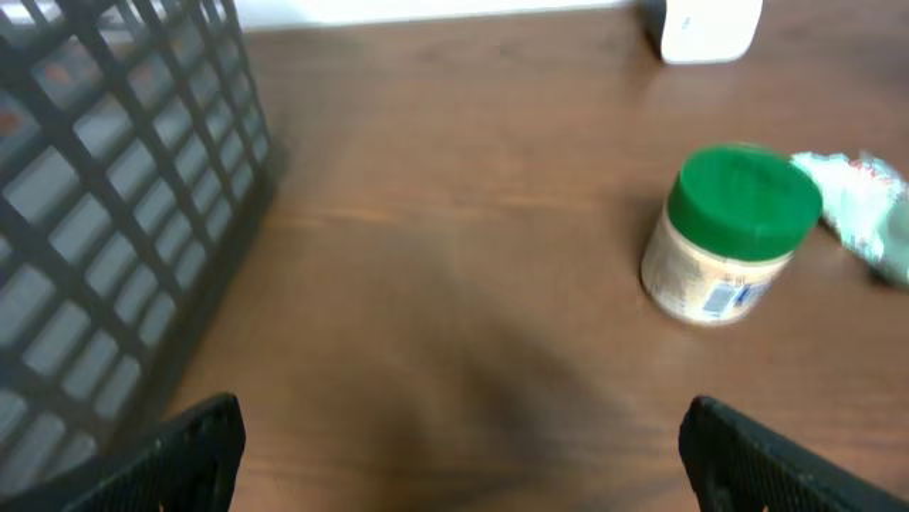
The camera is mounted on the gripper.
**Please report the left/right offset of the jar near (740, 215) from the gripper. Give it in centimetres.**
Right by 13 centimetres.

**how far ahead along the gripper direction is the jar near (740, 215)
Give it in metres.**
0.13 metres.

